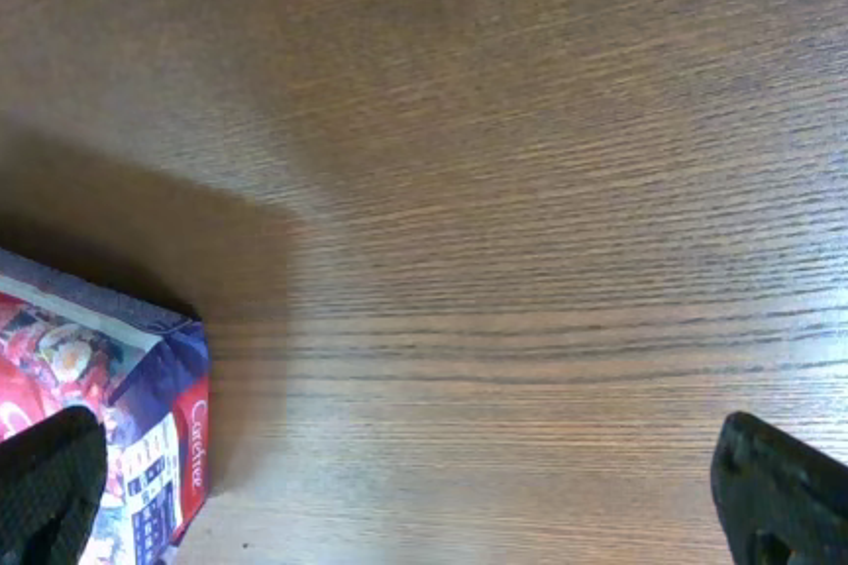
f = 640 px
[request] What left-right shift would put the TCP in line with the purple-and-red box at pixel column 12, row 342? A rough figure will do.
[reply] Left: 14 centimeters.
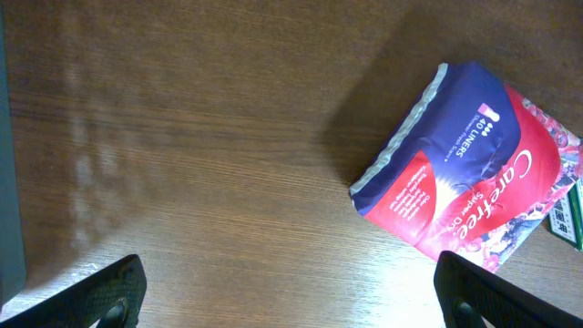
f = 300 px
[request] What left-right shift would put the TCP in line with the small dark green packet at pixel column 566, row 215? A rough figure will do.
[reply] Right: 23 centimeters.
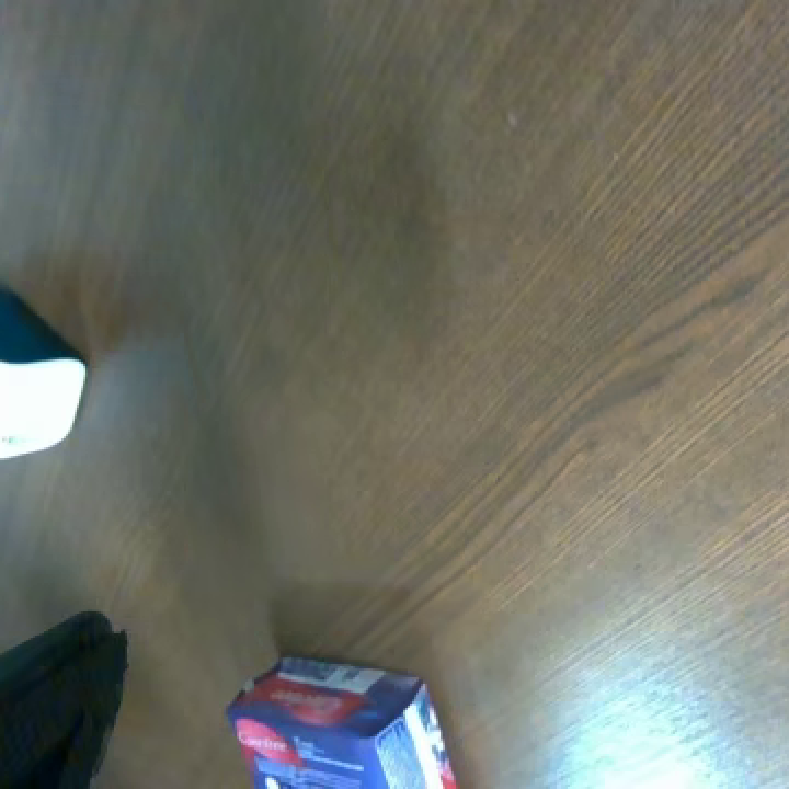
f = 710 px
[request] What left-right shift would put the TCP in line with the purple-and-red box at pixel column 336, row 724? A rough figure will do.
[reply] Left: 7 centimeters.
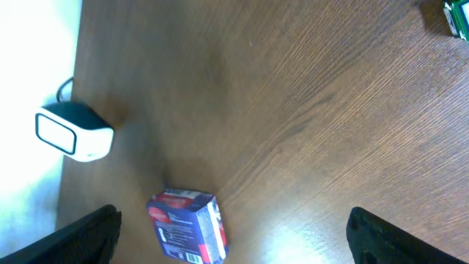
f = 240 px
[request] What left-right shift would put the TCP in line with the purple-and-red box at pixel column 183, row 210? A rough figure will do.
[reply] Left: 8 centimeters.
